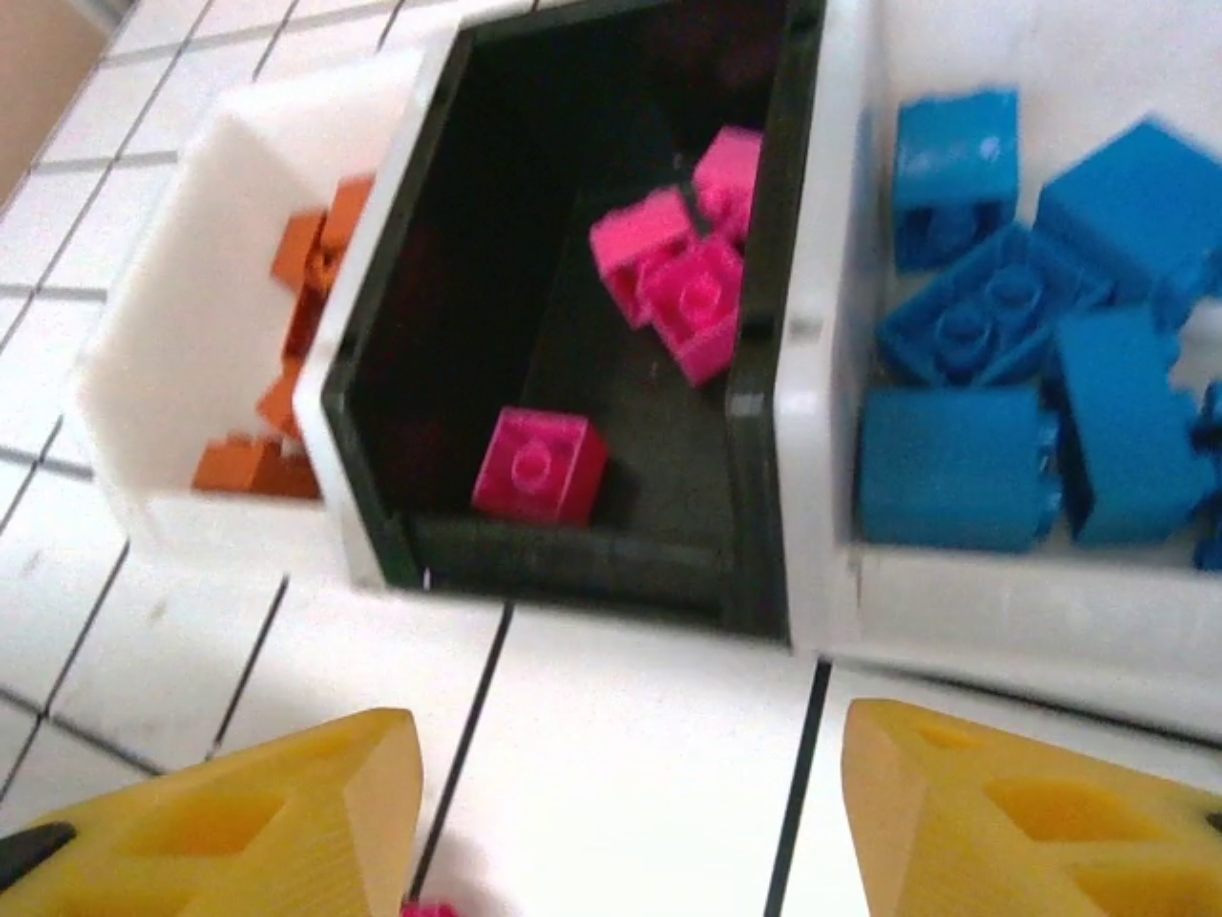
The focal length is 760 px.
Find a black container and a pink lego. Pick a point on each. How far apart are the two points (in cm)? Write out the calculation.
Black container: at (569, 109), depth ~ 25.1 cm
Pink lego: at (545, 459), depth ~ 23.2 cm
Difference in the image plane ~ 11.7 cm
Depth difference = 25.1 - 23.2 = 1.9 cm
Total distance = sqrt(difference in the image plane**2 + depth difference**2) = sqrt(11.7**2 + 1.9**2) = 11.9 cm
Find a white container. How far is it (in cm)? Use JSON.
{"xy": [1114, 631], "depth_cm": 14.8}
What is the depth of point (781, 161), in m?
0.172
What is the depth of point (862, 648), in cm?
17.1
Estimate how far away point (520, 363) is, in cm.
27.0
